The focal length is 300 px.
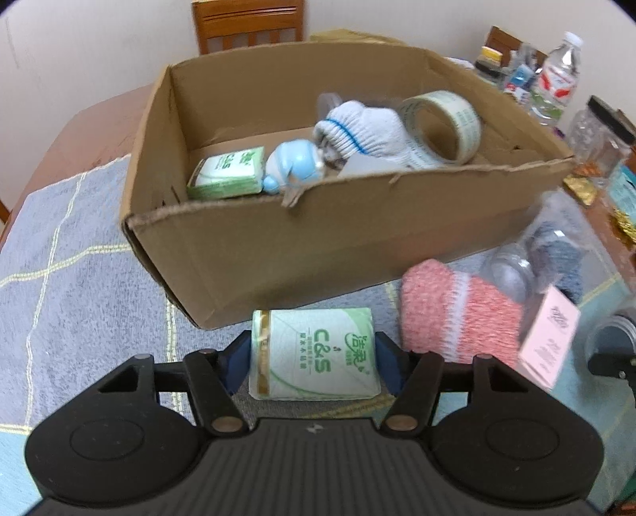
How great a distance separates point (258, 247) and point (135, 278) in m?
0.139

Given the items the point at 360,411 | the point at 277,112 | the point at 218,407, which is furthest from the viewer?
the point at 277,112

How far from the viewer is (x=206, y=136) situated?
0.279 metres

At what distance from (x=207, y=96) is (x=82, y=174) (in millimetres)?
198

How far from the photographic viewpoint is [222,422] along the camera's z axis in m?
0.060

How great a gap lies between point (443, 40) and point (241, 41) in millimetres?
871

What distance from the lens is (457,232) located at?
0.165 metres

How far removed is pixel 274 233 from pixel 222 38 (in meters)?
1.047

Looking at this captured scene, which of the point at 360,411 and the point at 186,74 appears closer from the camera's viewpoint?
the point at 360,411

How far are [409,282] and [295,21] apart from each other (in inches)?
41.18

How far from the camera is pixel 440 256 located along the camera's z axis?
19.1 centimetres

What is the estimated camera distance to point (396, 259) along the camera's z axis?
17.1 centimetres

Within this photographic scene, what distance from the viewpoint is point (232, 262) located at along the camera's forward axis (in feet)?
0.412

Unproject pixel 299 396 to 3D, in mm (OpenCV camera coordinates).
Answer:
(-7, 60, 128)

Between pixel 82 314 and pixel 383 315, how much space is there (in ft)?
0.742

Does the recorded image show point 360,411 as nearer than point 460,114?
Yes

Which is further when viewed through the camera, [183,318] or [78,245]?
[78,245]

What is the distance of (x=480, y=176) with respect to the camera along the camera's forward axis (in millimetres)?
122

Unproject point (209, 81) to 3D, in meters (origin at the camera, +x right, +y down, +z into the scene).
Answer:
(-0.101, -0.177, 0.229)

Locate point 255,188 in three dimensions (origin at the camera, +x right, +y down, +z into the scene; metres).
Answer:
(-0.047, -0.063, 0.228)

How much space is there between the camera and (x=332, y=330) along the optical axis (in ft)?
0.467

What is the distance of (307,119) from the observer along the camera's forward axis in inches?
11.89

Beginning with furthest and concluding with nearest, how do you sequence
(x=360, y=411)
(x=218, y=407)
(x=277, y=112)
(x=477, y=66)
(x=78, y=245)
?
(x=477, y=66), (x=277, y=112), (x=78, y=245), (x=360, y=411), (x=218, y=407)
